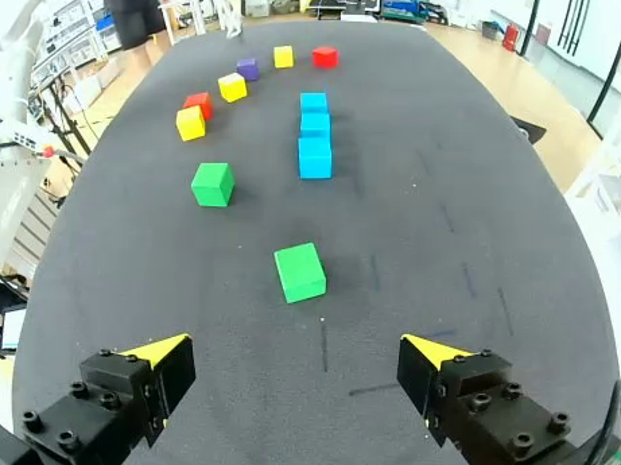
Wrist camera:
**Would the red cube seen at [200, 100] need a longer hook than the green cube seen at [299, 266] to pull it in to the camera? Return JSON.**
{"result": "yes"}

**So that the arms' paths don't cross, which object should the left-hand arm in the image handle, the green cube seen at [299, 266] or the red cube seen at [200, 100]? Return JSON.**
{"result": "the red cube"}

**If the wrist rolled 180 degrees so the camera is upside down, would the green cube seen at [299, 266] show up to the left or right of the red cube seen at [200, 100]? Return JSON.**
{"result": "left"}

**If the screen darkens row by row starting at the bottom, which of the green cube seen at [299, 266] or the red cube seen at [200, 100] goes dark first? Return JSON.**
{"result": "the green cube"}

